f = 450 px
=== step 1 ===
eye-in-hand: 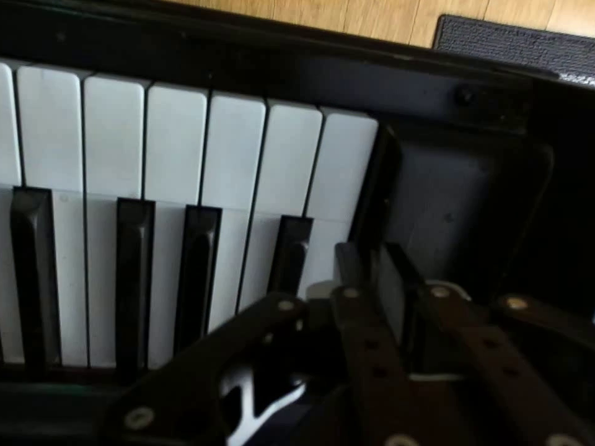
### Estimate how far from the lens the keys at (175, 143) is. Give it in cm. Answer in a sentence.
In camera coordinates, the keys at (175, 143) have a depth of 18.4 centimetres.

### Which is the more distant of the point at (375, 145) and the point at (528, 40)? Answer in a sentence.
Between the point at (375, 145) and the point at (528, 40), the more distant from the lens is the point at (528, 40).

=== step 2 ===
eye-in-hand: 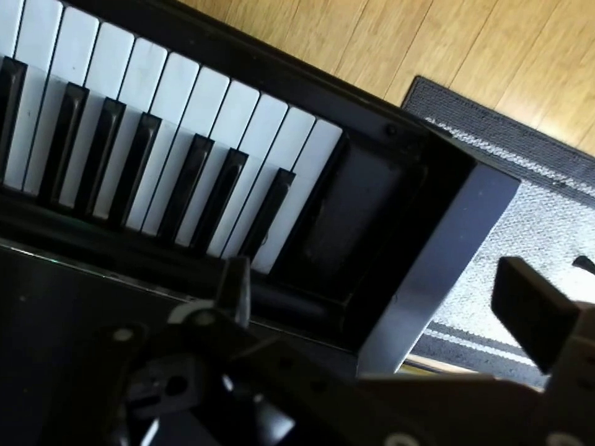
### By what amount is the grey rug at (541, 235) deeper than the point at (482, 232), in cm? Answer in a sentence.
The range offset of the grey rug at (541, 235) beyond the point at (482, 232) is 102.4 centimetres.

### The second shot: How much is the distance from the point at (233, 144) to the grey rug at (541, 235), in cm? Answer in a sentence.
Measured point to point, the point at (233, 144) and the grey rug at (541, 235) are 127.9 centimetres apart.

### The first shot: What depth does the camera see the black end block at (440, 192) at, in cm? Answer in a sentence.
From the lens, the black end block at (440, 192) is about 20.3 centimetres away.

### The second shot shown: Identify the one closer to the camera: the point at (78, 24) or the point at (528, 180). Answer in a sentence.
In the depth comparison of the point at (78, 24) and the point at (528, 180), the closer one is the point at (78, 24).

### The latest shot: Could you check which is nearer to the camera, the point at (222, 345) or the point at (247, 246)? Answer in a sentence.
In the comparison between the point at (222, 345) and the point at (247, 246), the closer to the camera is the point at (222, 345).

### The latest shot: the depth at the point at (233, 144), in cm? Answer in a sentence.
The camera is separated from the point at (233, 144) by 35.5 centimetres.

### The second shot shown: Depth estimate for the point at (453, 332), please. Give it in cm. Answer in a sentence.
As far as I can tell, the point at (453, 332) is 149.9 centimetres from the camera.

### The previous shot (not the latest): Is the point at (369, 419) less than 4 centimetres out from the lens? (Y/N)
N

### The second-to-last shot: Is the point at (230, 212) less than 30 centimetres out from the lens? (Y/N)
Y

